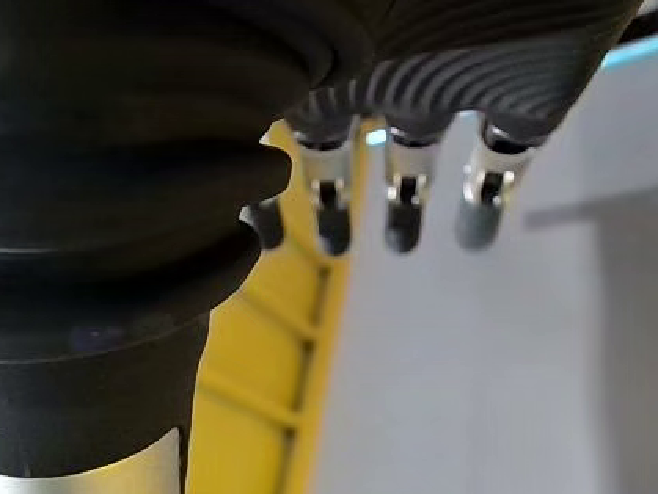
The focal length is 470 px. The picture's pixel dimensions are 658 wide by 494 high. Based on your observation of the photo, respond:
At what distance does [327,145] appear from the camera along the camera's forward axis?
0.516 feet

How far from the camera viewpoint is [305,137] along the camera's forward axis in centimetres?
15.0

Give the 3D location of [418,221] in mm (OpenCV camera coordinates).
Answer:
(38, -10, 201)

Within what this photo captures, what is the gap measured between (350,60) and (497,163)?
0.302ft

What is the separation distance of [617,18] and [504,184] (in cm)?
8.1

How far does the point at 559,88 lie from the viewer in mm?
94

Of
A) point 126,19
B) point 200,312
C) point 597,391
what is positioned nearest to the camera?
point 126,19

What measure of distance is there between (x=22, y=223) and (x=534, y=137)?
112 millimetres

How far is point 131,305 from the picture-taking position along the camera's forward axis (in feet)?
0.212

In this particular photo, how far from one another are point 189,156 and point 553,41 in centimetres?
6.3

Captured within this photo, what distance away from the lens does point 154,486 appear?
9.3 centimetres

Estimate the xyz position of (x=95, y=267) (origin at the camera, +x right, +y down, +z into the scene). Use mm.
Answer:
(-30, 3, 62)

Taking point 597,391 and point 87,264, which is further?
point 597,391

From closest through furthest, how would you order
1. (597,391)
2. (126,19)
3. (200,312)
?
(126,19) → (200,312) → (597,391)

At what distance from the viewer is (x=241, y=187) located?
7.1 centimetres

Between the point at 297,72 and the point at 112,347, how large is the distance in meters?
0.045

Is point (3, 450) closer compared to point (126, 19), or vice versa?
point (126, 19)

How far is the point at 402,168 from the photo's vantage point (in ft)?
0.564

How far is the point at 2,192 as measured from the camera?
53 millimetres

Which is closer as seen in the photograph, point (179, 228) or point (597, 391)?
point (179, 228)

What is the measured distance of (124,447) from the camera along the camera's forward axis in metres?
0.083

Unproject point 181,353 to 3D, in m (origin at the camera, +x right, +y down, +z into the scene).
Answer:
(-0.025, 0.018, 0.081)

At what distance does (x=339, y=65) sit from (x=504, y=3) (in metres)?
0.027
